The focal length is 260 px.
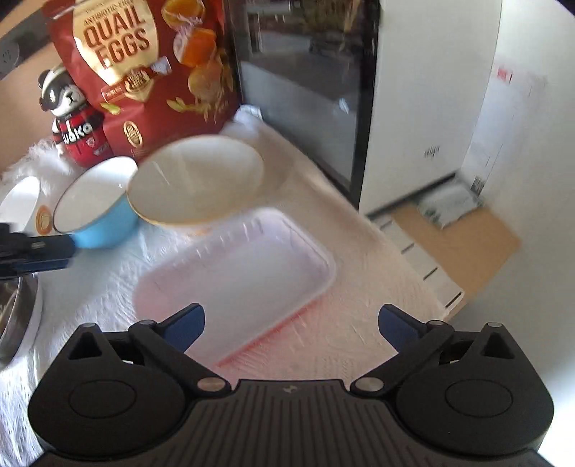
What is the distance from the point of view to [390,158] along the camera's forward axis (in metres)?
0.24

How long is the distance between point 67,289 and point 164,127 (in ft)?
0.91

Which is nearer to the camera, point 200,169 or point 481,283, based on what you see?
point 481,283

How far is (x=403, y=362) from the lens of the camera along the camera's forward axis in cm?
6.4

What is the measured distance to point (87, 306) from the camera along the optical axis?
0.24m

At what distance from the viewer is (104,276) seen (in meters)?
0.27

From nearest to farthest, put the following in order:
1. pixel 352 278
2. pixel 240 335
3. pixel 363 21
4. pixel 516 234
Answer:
pixel 363 21 → pixel 240 335 → pixel 352 278 → pixel 516 234

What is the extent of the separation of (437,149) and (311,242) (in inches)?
7.44

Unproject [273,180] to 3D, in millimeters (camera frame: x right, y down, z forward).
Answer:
(-21, -83, 344)

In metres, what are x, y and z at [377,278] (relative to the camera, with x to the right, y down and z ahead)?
(0.084, 0.033, 0.246)

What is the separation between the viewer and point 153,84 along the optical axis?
30.1 centimetres

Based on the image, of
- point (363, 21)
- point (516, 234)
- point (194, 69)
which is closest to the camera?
point (363, 21)

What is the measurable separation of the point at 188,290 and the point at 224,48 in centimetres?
39.8

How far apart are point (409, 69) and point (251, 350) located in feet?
0.88

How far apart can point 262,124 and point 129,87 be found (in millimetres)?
214

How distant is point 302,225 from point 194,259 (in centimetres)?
12.0

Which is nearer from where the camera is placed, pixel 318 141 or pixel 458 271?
pixel 458 271

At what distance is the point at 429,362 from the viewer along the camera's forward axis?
64 mm

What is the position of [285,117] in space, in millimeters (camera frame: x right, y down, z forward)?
(-6, -174, 342)

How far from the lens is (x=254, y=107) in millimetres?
413

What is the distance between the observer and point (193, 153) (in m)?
0.31

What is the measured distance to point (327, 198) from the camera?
0.932 feet

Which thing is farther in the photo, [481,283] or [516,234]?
[516,234]
